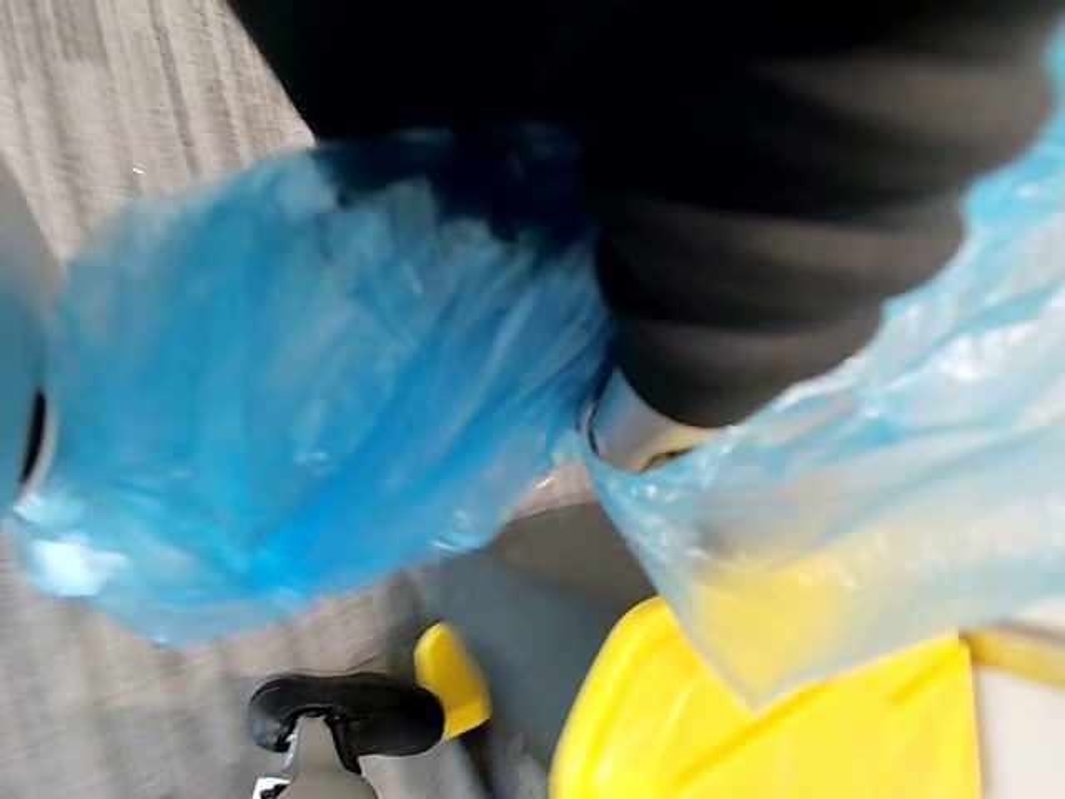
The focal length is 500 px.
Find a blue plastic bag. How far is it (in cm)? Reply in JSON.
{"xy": [326, 357], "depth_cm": 10.0}
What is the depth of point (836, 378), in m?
0.121
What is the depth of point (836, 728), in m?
0.278
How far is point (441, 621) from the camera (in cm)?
57.5
